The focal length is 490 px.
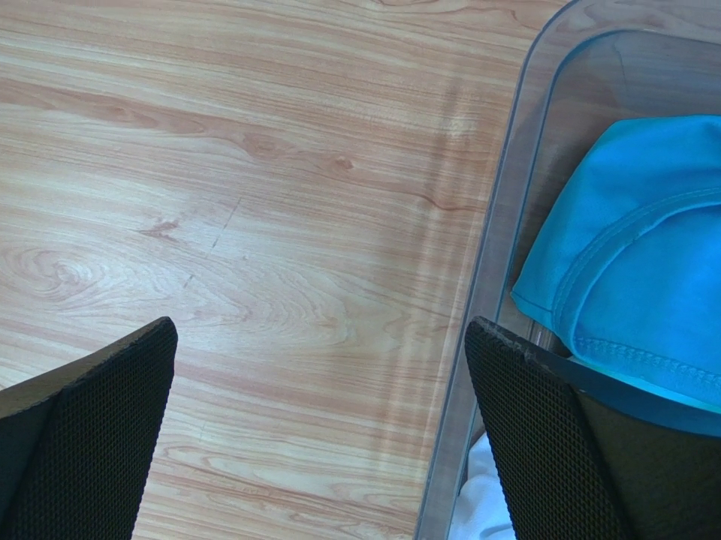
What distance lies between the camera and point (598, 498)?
82mm

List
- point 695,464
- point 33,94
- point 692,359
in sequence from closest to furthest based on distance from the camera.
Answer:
point 695,464 < point 692,359 < point 33,94

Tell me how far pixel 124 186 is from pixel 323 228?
118 mm

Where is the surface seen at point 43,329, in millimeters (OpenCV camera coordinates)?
(-189, 36, 274)

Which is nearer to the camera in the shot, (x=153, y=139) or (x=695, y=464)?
(x=695, y=464)

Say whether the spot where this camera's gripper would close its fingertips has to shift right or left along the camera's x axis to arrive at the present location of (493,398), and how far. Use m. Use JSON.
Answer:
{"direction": "right", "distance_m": 0.047}

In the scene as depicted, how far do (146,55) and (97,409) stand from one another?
0.239 metres

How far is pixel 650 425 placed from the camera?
0.072 meters

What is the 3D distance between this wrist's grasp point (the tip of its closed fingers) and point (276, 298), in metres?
0.131

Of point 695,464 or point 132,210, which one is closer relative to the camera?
point 695,464

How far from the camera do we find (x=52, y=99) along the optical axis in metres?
0.267

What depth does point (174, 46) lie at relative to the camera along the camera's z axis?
0.876 feet

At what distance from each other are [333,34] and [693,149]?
0.624 ft

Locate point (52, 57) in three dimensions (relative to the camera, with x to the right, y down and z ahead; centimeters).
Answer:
(-17.9, -12.4, 26.6)

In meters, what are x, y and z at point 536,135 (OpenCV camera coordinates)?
(0.067, -0.051, 0.189)

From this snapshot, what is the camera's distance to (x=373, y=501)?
0.921 ft

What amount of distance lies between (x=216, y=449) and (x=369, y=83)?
0.747 ft

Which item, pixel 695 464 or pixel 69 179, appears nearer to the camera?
pixel 695 464

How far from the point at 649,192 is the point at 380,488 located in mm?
210

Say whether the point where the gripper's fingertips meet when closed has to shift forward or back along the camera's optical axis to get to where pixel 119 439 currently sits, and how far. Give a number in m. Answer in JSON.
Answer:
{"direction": "back", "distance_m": 0.043}

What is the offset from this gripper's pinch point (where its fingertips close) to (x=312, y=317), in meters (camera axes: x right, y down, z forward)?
(-0.016, 0.011, 0.126)

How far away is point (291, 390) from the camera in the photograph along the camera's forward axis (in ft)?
0.909

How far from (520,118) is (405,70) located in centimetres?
10.5

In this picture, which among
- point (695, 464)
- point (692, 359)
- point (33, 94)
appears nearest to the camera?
point (695, 464)

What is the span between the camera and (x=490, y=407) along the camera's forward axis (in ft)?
0.438

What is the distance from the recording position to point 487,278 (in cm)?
18.9

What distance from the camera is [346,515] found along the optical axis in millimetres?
281
